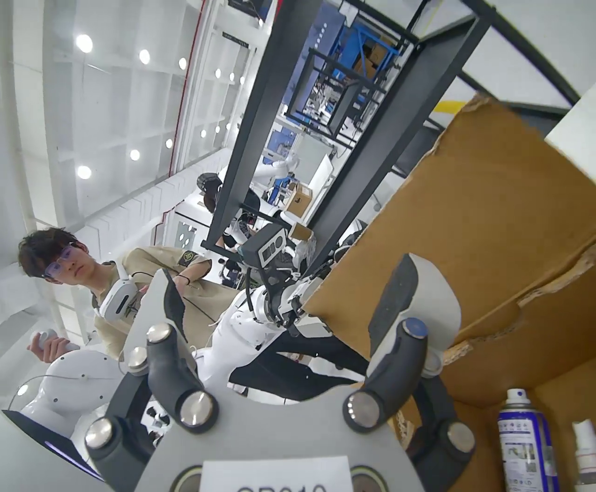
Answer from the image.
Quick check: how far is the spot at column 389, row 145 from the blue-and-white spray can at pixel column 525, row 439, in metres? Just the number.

0.532

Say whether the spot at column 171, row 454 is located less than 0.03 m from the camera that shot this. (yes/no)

no

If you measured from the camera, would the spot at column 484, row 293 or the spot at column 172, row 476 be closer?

spot at column 172, row 476

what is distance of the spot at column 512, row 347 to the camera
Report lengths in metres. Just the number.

0.198

